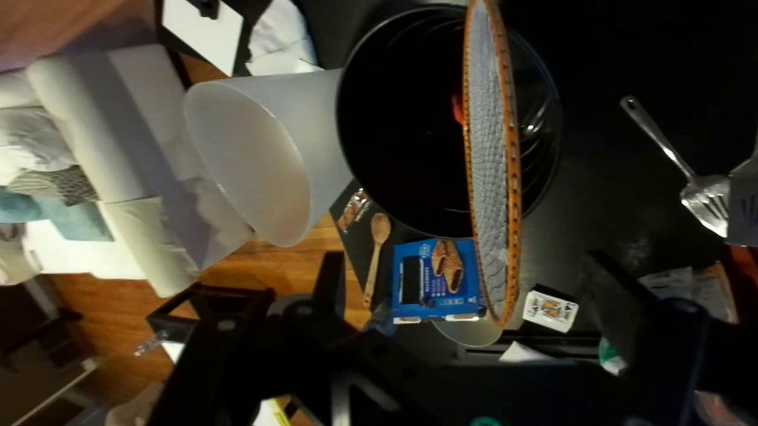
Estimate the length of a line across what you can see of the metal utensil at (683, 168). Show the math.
Real span ≈ 22.7 cm
Edge pixels: (620, 103), (728, 215)
Span in pixels = √((728 − 620)² + (215 − 103)²) = 156 px
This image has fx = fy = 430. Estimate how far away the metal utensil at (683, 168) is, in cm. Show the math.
Depth = focal length × real span ÷ span in pixels = 430 × 22.7 ÷ 156 = 62.6 cm
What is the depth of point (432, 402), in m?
0.074
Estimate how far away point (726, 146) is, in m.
0.613
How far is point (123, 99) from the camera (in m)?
1.967
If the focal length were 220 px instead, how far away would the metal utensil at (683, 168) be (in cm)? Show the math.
Depth = focal length × real span ÷ span in pixels = 220 × 22.7 ÷ 156 = 32.0 cm
